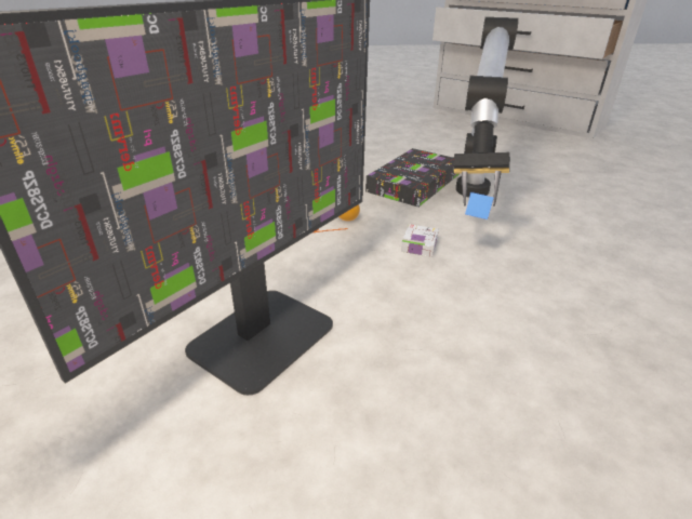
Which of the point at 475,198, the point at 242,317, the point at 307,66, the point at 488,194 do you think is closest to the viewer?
the point at 307,66

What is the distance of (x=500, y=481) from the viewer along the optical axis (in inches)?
23.02

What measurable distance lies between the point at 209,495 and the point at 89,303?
0.902ft

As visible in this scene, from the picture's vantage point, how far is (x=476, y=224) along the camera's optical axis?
1165mm

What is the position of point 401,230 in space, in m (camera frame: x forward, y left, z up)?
(1.132, -0.138, 0.071)

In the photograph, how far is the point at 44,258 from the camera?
45.3 centimetres

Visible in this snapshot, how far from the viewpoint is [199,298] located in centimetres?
64.2

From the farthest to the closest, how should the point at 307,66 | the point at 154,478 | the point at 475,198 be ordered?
1. the point at 475,198
2. the point at 307,66
3. the point at 154,478

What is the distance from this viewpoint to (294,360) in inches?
29.56

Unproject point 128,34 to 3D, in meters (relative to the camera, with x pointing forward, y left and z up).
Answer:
(0.446, 0.212, 0.219)

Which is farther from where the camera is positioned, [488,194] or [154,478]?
[488,194]

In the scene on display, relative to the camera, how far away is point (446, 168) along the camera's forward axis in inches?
53.09

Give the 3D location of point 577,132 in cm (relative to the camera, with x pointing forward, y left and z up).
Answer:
(178.0, -90.1, 49.4)

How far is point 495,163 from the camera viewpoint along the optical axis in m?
0.950

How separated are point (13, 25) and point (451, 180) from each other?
1.180 metres

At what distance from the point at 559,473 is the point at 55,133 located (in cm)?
69.5

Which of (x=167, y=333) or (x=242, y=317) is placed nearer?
(x=242, y=317)

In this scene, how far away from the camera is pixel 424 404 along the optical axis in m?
0.685

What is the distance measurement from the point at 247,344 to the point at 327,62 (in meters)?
0.471

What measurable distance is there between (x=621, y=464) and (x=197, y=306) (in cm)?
72.4

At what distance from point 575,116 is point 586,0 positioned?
38.8 centimetres

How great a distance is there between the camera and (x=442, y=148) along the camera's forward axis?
1642mm
